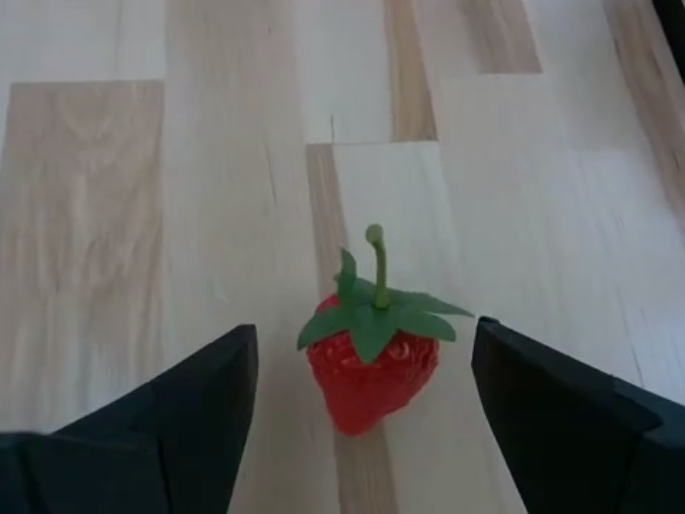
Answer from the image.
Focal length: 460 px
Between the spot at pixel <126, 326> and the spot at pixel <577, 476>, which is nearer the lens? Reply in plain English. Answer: The spot at pixel <577, 476> is in front.
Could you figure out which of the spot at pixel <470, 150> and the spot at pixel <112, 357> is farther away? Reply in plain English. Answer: the spot at pixel <470, 150>
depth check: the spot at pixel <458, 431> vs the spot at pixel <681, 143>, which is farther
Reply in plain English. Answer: The spot at pixel <681, 143> is the farther one.
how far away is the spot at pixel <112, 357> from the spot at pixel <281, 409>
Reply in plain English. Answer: I get 4.7cm.
